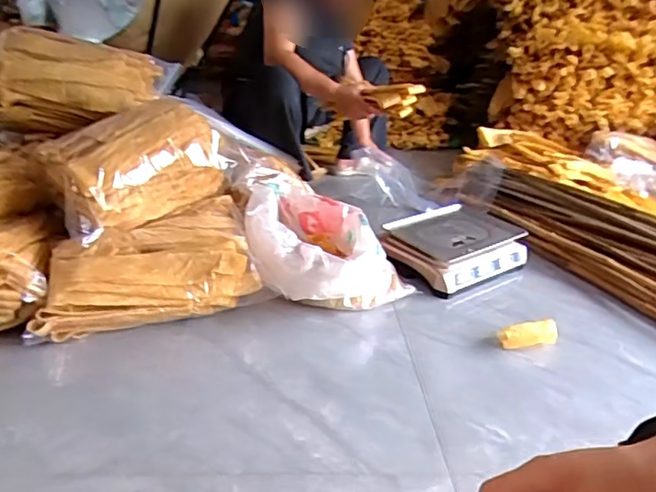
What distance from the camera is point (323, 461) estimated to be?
843mm

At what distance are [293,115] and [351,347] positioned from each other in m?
0.746

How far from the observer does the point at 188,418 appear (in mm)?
906

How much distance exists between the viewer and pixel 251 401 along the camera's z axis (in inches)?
37.82

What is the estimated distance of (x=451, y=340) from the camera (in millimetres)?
1158

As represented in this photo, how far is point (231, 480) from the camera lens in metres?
0.803

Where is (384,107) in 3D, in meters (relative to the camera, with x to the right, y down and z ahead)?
(0.156, -0.384, 1.534)

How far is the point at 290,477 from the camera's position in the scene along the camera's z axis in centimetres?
81.3

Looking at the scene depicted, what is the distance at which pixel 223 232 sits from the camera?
119.9 cm

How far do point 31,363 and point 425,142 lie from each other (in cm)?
186.7

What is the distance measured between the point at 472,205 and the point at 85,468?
1.221 metres

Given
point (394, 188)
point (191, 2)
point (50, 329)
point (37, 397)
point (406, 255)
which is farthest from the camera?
point (191, 2)

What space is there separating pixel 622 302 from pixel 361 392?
0.713m

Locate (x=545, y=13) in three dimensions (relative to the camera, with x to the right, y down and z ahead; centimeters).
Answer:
(85.0, -91.1, 217.2)

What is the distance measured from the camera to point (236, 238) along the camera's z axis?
119.0 cm

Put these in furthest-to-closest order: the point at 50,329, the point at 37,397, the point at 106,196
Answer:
the point at 106,196, the point at 50,329, the point at 37,397

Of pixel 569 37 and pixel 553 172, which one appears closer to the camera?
pixel 553 172

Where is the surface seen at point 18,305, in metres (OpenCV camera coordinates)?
(-0.578, 0.111, 1.024)

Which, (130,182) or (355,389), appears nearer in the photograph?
(355,389)

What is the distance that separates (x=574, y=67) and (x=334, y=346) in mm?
1637

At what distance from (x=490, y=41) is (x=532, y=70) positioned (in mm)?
288

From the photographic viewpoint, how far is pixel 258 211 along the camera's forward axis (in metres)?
1.275

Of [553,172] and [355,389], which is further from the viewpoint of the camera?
[553,172]
